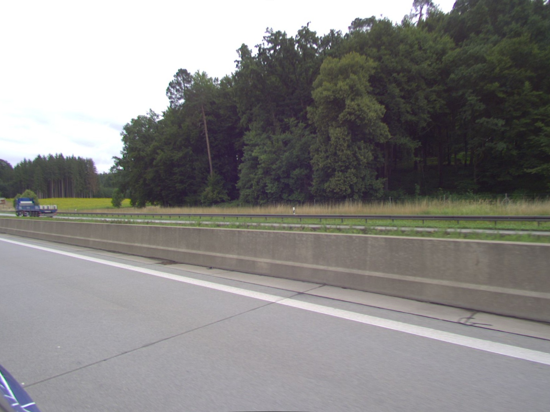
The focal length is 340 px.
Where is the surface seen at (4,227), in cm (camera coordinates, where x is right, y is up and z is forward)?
(-1864, -144, 2344)

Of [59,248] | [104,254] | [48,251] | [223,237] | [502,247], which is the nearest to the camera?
[502,247]

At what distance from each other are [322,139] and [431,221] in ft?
66.6

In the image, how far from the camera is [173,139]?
255ft

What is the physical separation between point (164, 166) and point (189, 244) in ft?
237

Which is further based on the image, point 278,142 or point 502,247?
point 278,142

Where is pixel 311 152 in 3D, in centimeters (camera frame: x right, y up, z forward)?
(467, 659, 4378)

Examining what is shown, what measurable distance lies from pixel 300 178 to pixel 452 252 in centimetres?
4055

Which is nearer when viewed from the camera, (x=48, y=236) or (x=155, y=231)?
(x=155, y=231)

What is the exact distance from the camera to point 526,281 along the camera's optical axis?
4520mm

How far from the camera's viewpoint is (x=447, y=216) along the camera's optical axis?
2138 cm

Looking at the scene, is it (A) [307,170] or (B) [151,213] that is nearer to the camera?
(A) [307,170]

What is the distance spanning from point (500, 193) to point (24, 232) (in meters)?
55.5

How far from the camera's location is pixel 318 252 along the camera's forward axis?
660cm

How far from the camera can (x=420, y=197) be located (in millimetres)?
45543

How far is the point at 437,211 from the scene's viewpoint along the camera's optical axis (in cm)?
2587

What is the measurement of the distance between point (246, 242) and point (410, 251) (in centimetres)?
370

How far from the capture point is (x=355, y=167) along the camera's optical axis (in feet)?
129

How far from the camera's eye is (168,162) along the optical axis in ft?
250

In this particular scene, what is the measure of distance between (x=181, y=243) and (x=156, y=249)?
117 centimetres

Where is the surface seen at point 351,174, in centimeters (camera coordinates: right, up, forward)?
(862, 347, 3897)

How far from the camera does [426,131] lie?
51968mm

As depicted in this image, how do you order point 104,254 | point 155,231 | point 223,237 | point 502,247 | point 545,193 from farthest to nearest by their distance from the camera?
1. point 545,193
2. point 104,254
3. point 155,231
4. point 223,237
5. point 502,247
